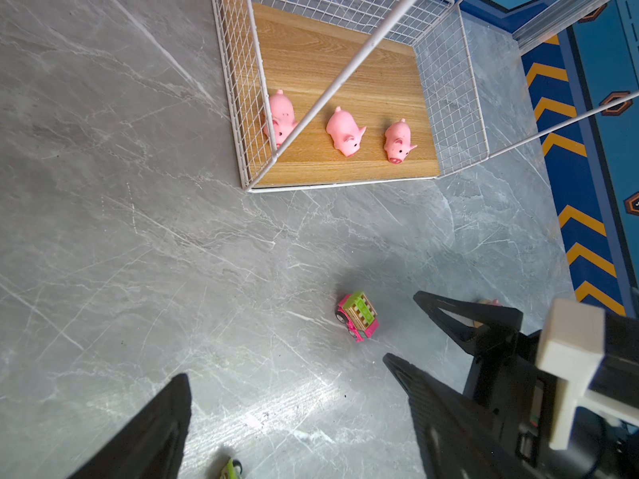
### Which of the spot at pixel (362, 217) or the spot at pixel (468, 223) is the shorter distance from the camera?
The spot at pixel (362, 217).

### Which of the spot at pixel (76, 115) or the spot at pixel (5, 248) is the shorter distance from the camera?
The spot at pixel (5, 248).

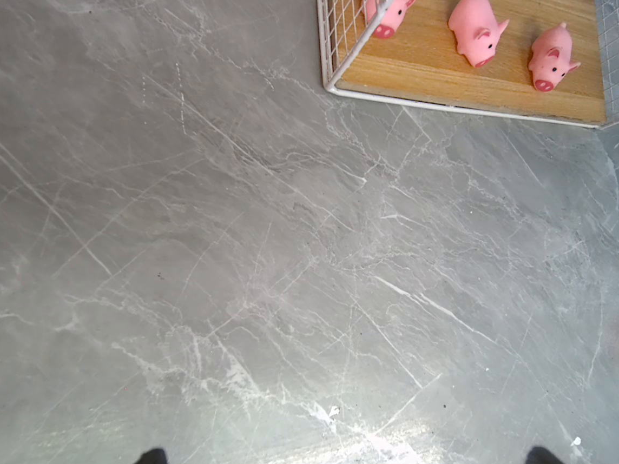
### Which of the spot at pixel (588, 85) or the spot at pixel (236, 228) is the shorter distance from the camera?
The spot at pixel (236, 228).

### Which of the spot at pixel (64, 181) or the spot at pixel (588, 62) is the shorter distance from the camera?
The spot at pixel (64, 181).

